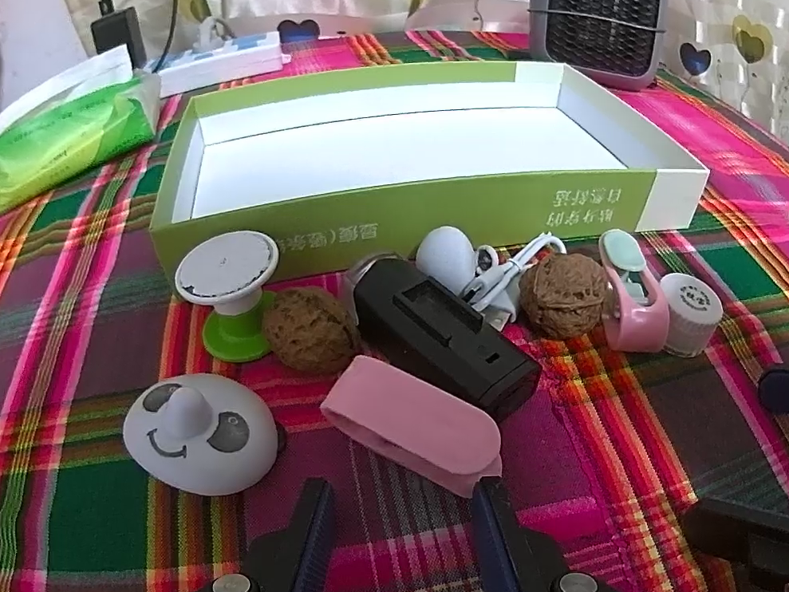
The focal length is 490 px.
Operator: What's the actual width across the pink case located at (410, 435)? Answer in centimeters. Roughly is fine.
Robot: I'd put it at 2 cm.
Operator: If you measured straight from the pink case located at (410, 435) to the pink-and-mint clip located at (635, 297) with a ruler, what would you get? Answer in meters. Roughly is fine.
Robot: approx 0.09 m
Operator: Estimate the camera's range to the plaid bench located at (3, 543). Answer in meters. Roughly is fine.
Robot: 0.11 m.
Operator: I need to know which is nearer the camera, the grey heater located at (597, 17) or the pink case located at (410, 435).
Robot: The pink case, by the look of it.
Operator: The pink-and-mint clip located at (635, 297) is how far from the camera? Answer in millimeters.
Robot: I'd estimate 152 mm.
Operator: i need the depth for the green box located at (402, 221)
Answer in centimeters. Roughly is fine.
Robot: Roughly 17 cm from the viewpoint.
